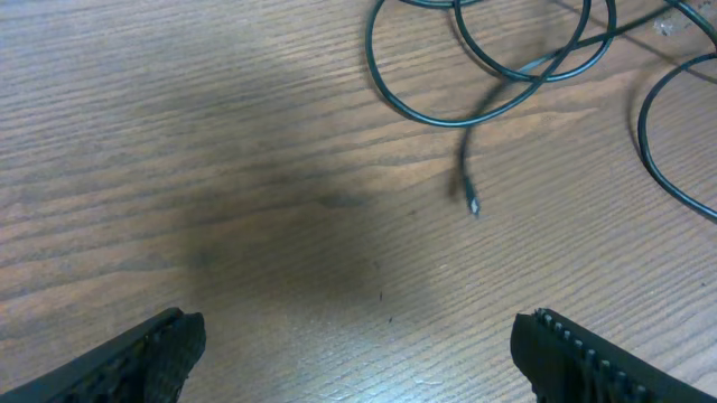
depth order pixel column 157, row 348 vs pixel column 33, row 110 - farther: Pixel column 33, row 110
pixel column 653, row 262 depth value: 23 centimeters
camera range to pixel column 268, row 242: 20 centimeters
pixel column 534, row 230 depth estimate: 22 centimeters
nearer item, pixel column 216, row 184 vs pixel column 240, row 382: Pixel column 240, row 382
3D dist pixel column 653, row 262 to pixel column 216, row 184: 27 centimeters
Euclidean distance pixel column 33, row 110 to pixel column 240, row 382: 20 centimeters
